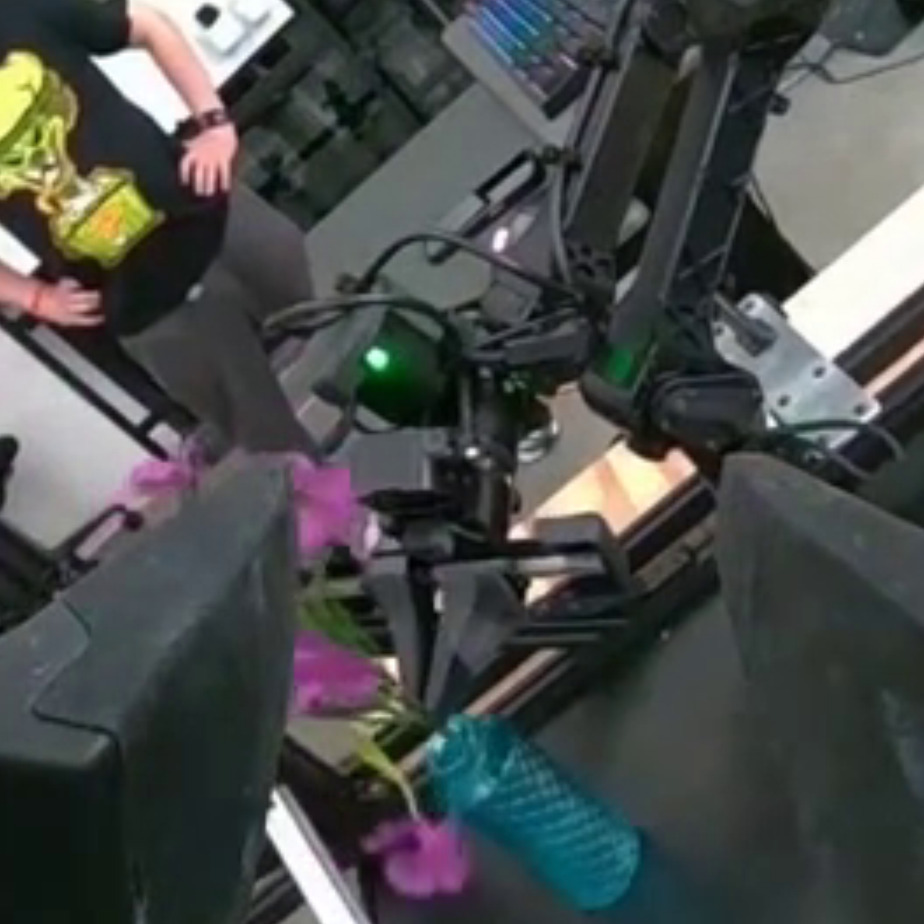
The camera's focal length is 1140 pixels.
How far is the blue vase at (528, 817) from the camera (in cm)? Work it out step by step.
True size ≈ 4.7 cm
Endpoints: (505, 848), (563, 773)
Size in pixels = sqrt((563 - 505)^2 + (848 - 773)^2) = 95 px
Distance = focal length * true size / size in pixels = 1140 * 4.7 / 95 = 56.4 cm
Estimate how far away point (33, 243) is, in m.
2.141
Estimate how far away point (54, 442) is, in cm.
353.5
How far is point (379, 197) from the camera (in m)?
1.450
